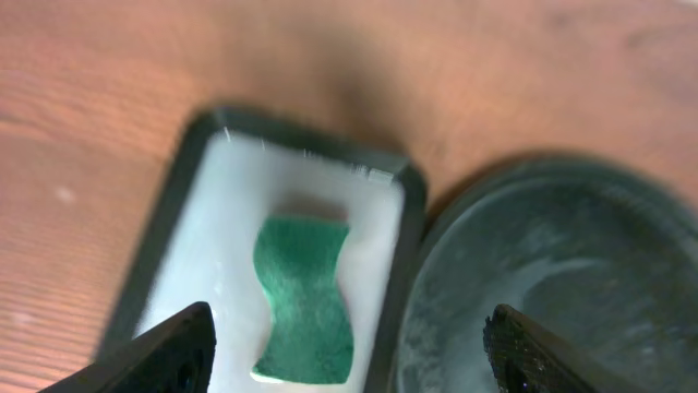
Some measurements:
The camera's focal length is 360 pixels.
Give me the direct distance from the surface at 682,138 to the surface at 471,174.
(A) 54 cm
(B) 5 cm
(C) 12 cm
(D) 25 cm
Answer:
D
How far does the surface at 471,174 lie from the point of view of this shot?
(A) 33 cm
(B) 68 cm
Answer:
A
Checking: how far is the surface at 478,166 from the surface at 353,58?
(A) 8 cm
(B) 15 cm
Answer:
B
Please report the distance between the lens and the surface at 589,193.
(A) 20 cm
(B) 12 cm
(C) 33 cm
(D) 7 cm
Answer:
C
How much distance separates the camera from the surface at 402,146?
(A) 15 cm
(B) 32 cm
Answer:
B
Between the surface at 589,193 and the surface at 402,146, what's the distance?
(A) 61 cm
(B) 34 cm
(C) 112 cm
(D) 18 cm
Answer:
D
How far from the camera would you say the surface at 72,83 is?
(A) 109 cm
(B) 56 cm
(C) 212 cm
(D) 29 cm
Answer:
D
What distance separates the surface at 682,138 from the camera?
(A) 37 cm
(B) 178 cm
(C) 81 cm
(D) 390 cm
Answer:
A
